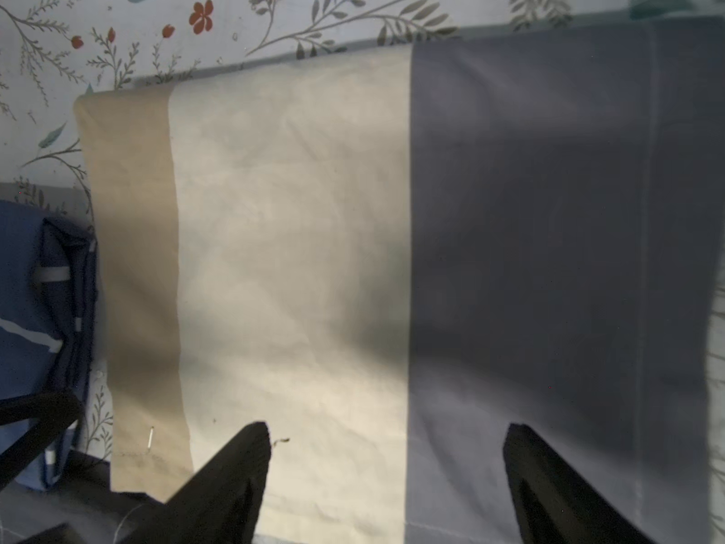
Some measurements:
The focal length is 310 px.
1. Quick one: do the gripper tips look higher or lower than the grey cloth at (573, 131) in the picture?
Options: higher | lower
lower
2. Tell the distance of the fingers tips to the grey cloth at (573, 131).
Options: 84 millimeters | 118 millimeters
118 millimeters
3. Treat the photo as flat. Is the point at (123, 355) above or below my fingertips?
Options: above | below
above
